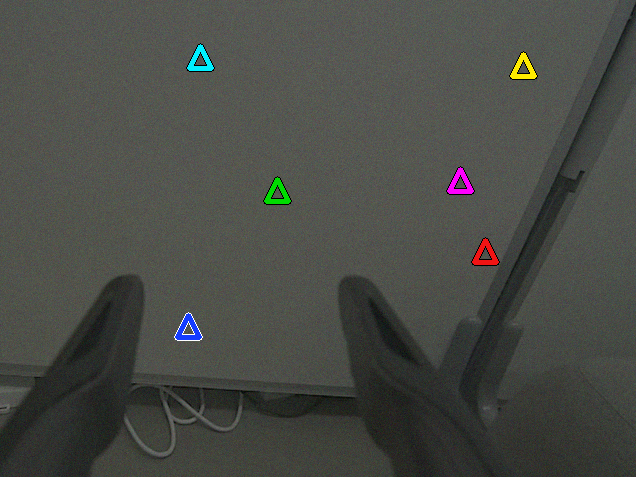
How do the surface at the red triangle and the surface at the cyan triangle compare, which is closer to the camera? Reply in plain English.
I'd say the surface at the cyan triangle.
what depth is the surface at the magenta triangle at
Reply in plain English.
About 77.2 centimetres.
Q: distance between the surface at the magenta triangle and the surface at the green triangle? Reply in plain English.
roughly 26.3 centimetres
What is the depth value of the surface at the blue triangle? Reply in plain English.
Its depth is about 76.2 centimetres.
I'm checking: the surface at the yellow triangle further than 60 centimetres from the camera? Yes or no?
Yes.
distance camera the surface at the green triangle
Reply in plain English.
70.8 centimetres.
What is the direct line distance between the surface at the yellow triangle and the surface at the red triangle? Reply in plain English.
27.3 centimetres
